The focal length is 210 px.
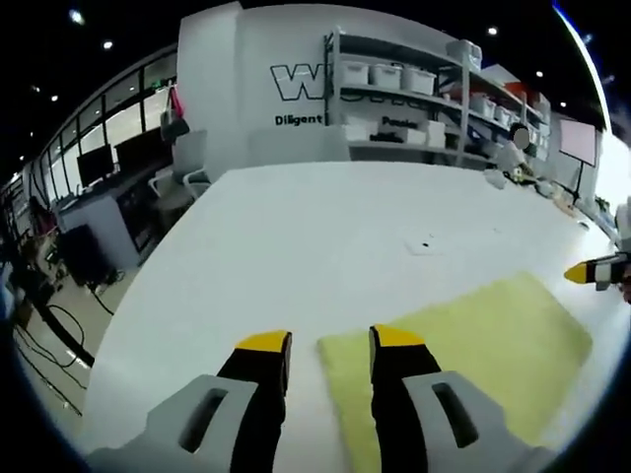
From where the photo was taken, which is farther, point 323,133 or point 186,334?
point 323,133

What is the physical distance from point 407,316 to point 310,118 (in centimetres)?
241.1

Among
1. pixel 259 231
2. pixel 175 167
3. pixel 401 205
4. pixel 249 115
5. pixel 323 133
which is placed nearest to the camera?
pixel 259 231

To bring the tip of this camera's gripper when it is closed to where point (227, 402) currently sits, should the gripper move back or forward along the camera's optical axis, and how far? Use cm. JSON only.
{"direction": "back", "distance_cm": 7.8}

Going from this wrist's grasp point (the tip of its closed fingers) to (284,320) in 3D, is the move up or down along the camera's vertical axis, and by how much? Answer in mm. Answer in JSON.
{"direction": "down", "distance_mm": 38}

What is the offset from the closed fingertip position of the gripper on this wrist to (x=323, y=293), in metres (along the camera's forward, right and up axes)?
(0.113, 0.007, -0.016)

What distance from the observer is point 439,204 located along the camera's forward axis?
454mm

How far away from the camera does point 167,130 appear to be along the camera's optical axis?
4.941 feet

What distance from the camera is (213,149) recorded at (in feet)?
6.353

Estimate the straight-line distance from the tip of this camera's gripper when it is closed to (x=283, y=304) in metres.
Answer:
0.109

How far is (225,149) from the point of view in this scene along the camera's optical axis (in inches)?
79.01

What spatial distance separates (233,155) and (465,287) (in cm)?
241.4

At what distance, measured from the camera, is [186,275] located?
25.7 cm

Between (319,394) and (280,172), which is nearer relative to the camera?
(319,394)

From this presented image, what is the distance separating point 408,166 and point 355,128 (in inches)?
45.60

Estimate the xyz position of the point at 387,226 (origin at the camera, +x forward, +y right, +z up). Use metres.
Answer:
(0.364, 0.122, 0.018)

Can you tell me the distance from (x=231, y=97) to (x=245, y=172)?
67.83 inches

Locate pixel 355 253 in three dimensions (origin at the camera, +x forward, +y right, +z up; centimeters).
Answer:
(29.8, 5.1, -2.6)

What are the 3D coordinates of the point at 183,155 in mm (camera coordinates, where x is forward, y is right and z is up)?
(1521, -1252, 743)

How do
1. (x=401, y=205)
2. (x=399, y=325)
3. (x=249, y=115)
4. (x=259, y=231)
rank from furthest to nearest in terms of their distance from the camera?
(x=249, y=115) > (x=401, y=205) > (x=259, y=231) > (x=399, y=325)

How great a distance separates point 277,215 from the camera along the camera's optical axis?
407 mm

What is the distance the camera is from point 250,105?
1.917 m

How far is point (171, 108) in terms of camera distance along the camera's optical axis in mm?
1423

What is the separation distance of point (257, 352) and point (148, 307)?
237mm

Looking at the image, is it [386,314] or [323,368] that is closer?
[323,368]

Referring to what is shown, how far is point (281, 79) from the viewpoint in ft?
6.025

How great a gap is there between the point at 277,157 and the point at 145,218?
60.91 inches
